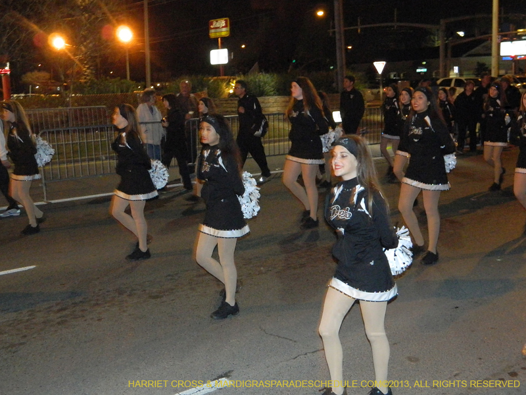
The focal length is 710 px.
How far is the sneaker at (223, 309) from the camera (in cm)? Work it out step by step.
Edge pixels: (210, 315), (238, 306)
True size parallel to the image plane ≈ 23.7 cm
Apparent size = √((238 - 210)² + (315 - 306)²) = 29 px
Depth = focal length · true size / apparent size = 710 · 23.7 / 29 = 580.2 cm
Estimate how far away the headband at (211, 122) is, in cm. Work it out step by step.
Edge pixels: (202, 117), (220, 130)
True size parallel to the image plane ≈ 17.4 cm
Apparent size = √((220 - 202)² + (130 - 117)²) = 22 px
Depth = focal length · true size / apparent size = 710 · 17.4 / 22 = 561.5 cm
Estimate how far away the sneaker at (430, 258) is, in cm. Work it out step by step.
Edge pixels: (421, 258), (438, 258)
True size parallel to the image plane ≈ 17.1 cm
Apparent size = 438 - 421 = 17 px
Depth = focal length · true size / apparent size = 710 · 17.1 / 17 = 714.2 cm
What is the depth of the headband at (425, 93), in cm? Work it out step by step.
Edge pixels: (417, 87), (433, 97)
True size parallel to the image plane ≈ 17.9 cm
Apparent size = √((433 - 417)² + (97 - 87)²) = 19 px
Depth = focal length · true size / apparent size = 710 · 17.9 / 19 = 668.9 cm
